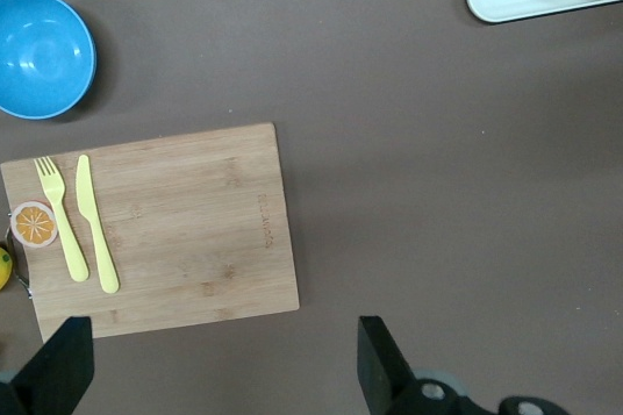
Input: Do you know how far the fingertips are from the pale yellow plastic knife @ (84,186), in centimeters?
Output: Approximately 41.9 centimeters
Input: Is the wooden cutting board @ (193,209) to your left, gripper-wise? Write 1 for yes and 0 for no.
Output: 1
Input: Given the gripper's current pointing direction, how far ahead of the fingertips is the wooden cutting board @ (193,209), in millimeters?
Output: Approximately 377 millimeters
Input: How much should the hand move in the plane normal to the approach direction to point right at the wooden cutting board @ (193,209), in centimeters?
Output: 6.4 centimeters left, 3.6 centimeters down
